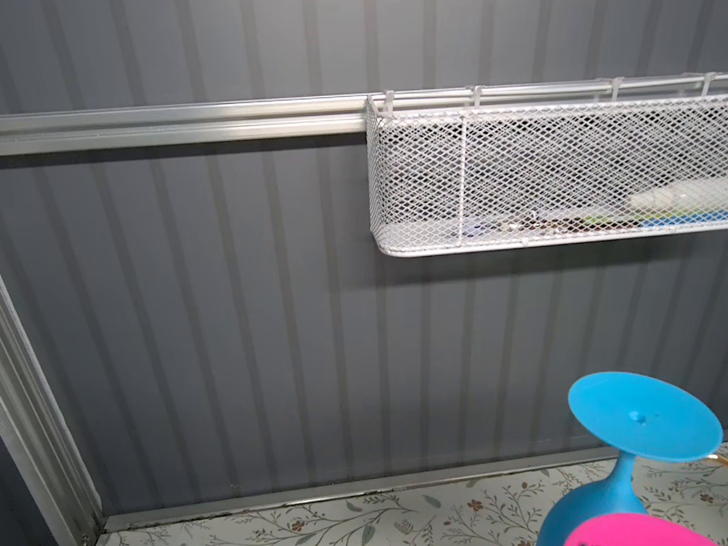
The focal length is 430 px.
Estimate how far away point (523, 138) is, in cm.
35.0
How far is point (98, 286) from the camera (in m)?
0.483
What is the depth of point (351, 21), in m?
0.403
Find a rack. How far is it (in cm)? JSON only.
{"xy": [514, 167], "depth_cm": 37.9}
